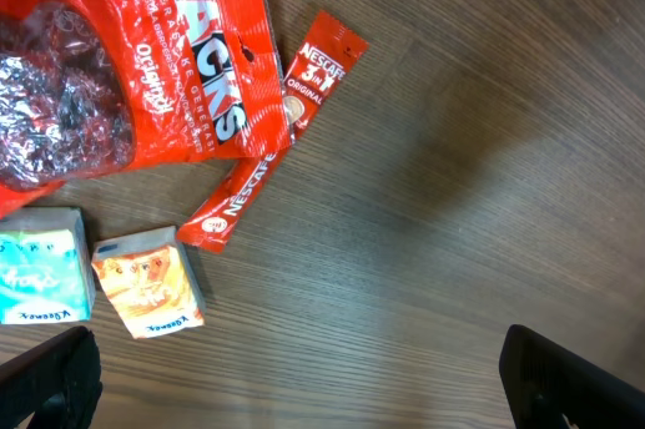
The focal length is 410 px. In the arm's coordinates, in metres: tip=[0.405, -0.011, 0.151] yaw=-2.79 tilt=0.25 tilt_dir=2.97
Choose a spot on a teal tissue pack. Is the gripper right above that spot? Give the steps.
Teal tissue pack: at (29, 247)
Spot straight below the gripper: (241, 122)
Offset right in the image: about -0.120 m
Offset up in the image: about -0.059 m
Image right, in the arm's axes = (cos(yaw), sin(yaw)) = (cos(-2.79), sin(-2.79)) = (-0.939, -0.344)
Image up, in the arm's axes = (-sin(yaw), cos(yaw)) = (0.344, -0.939)
Move = offset right * image right + offset up * image up = -0.120 * (-0.939, -0.344) + (-0.059) * (0.344, -0.939) = (0.092, 0.097) m
New position = tip + move = (0.405, -0.011) + (0.092, 0.097) = (0.497, 0.086) m
Length of the move = sqrt(0.092^2 + 0.097^2) = 0.134 m
Lined up (within 0.02 m)? 0.134 >= 0.02, so no
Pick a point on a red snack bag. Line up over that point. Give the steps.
Red snack bag: at (76, 77)
Spot straight below the gripper: (241, 122)
Offset right in the image: about -0.067 m
Offset up in the image: about 0.033 m
Image right, in the arm's axes = (cos(yaw), sin(yaw)) = (cos(-2.79), sin(-2.79)) = (-0.939, -0.344)
Image up, in the arm's axes = (-sin(yaw), cos(yaw)) = (0.344, -0.939)
Move = offset right * image right + offset up * image up = -0.067 * (-0.939, -0.344) + 0.033 * (0.344, -0.939) = (0.074, -0.008) m
New position = tip + move = (0.405, -0.011) + (0.074, -0.008) = (0.479, -0.019) m
Length of the move = sqrt(0.074^2 + (-0.008)^2) = 0.074 m
Lined up before moving (within 0.02 m)? 0.074 >= 0.02, so no
